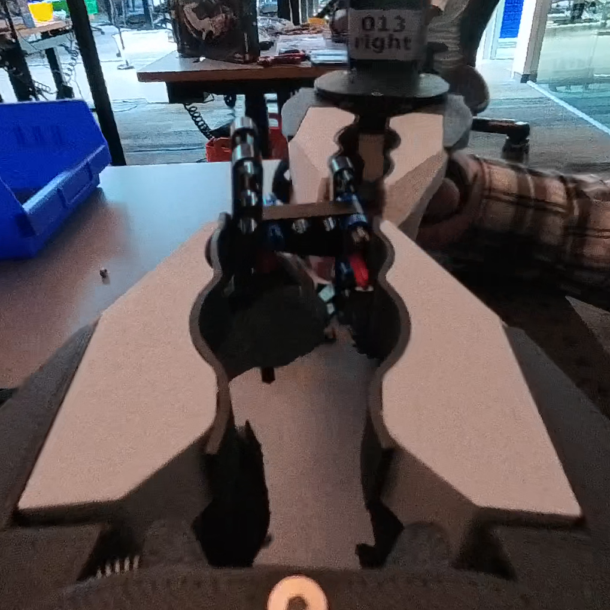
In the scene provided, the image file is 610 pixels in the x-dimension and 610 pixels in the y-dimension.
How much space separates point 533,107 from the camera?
10.939ft

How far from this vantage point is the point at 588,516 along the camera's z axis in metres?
0.064

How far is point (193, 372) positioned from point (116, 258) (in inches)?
15.81

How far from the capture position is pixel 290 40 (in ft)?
6.331

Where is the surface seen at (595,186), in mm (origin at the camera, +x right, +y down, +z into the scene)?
(207, -86, 341)

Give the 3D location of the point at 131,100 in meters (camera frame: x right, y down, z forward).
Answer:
(-1.452, -1.725, 3.909)

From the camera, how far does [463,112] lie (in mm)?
232

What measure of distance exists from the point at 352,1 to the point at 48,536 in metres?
0.271

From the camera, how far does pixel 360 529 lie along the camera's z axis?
0.763 ft

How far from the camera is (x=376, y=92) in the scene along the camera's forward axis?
0.240 meters

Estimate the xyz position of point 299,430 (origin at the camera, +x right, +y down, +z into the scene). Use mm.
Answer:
(-4, 70, 281)

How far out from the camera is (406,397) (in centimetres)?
7.9

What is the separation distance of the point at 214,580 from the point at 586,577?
0.042 m

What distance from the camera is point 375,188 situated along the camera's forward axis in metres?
0.178

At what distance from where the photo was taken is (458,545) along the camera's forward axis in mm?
67
